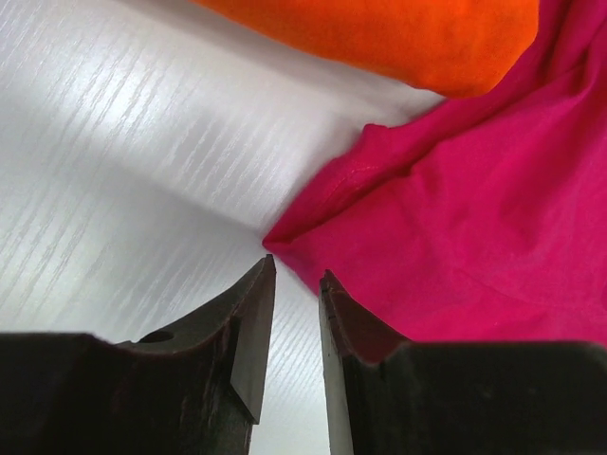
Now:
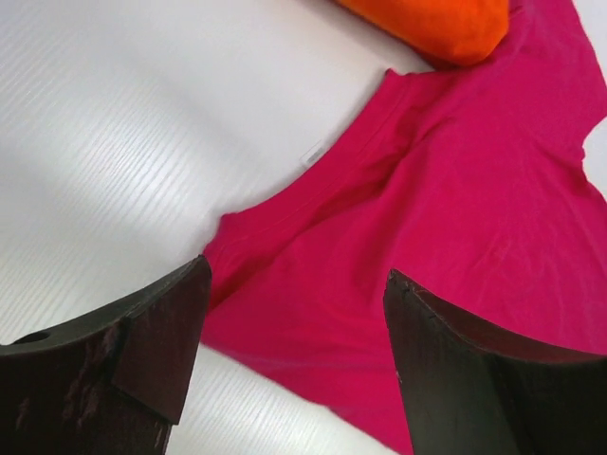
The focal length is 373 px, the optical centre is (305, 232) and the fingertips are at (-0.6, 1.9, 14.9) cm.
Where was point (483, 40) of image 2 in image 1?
[480, 60]
